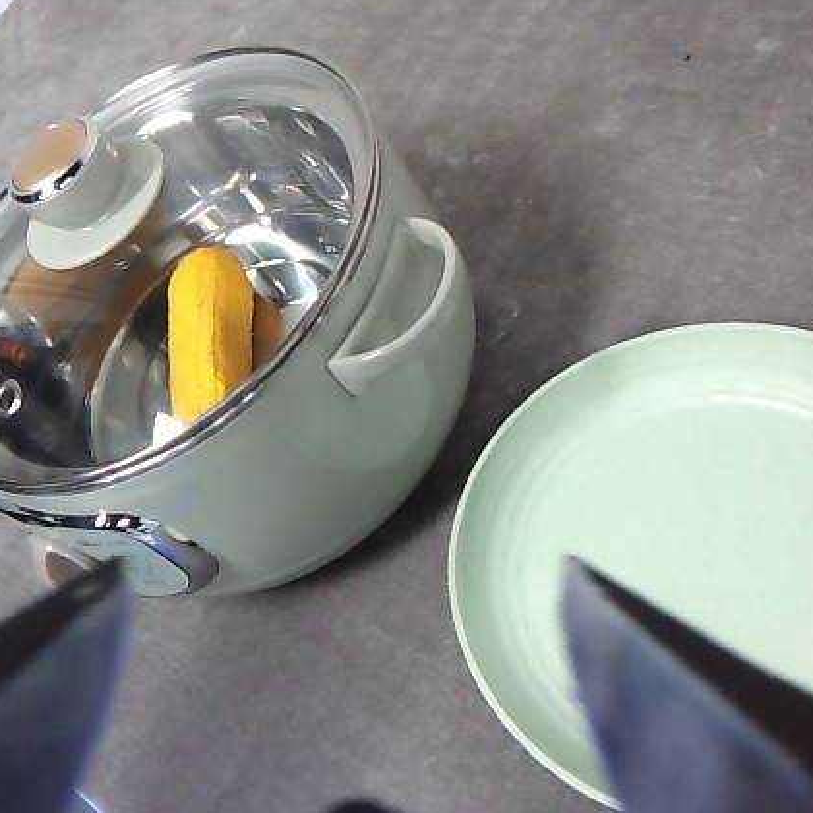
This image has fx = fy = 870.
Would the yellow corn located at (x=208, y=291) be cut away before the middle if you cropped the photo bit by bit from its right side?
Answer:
no
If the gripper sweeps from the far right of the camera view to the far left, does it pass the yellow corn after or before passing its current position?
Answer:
after
